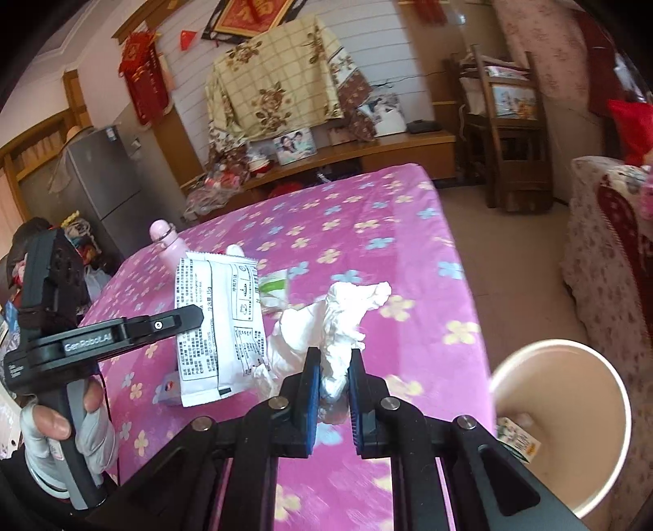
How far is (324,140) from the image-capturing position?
1481 millimetres

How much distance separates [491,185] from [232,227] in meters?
1.27

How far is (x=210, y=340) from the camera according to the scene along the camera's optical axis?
0.17 m

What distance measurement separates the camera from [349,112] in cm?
113.5

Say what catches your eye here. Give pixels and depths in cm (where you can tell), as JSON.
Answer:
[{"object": "covered sofa", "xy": [604, 253]}, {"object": "crumpled white tissue", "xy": [339, 319], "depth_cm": 11.5}, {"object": "cream paper cup", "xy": [567, 433]}]

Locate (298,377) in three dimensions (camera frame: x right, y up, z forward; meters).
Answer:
(-0.013, -0.036, 0.095)

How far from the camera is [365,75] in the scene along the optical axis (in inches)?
44.37

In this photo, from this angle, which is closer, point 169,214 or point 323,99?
point 323,99

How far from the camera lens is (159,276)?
2.143 ft

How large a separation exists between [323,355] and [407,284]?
0.757ft

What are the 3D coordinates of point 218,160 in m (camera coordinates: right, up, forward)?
(-0.772, 0.881, 1.444)

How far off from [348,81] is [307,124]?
16.05 inches

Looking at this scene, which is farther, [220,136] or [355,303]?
[220,136]

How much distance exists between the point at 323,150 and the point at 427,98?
2.578 ft

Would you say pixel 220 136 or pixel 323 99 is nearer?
pixel 323 99

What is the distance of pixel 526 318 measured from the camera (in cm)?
64.4

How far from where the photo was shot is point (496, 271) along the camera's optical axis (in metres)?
0.84

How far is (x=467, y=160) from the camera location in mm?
1307
